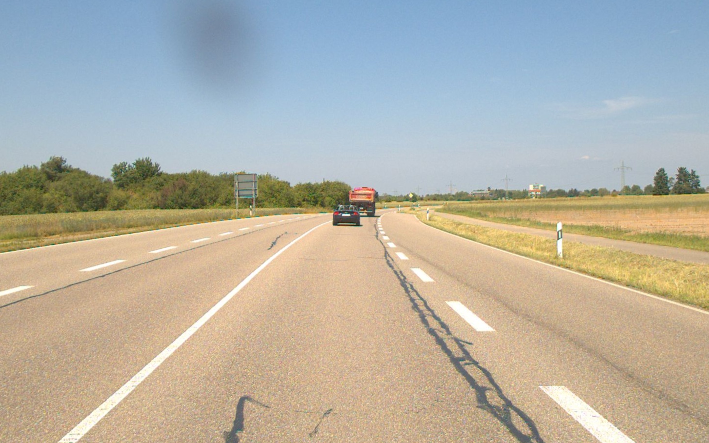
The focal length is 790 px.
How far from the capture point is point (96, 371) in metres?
7.12

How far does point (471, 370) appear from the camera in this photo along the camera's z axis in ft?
23.7

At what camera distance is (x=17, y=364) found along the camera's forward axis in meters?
7.39

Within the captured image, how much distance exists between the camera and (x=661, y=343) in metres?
8.98

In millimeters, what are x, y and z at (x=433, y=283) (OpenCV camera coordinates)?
(1511, 1136, 15135)

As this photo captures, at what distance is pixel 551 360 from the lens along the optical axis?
7.81 meters

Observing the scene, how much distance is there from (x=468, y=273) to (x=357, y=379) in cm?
1087

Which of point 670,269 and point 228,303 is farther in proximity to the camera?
point 670,269

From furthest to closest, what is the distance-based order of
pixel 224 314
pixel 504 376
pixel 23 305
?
pixel 23 305, pixel 224 314, pixel 504 376

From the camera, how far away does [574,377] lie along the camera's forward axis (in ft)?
23.2

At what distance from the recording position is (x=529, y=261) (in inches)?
853

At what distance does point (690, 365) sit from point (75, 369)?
19.1ft

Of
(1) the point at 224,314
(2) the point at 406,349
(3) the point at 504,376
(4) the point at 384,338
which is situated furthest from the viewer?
(1) the point at 224,314

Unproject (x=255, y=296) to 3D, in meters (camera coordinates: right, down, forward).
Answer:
(-1.59, 1.16, 12.76)

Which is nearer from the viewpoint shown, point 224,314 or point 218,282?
point 224,314

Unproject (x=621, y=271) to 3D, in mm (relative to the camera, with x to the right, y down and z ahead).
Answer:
(6383, 1151, 18838)

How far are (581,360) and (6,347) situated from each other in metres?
5.91

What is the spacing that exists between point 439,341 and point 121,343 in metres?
3.52

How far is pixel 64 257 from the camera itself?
2061cm

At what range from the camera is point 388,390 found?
6.57 m

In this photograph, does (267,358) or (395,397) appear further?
(267,358)

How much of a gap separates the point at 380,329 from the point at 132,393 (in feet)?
12.9

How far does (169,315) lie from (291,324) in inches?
69.5
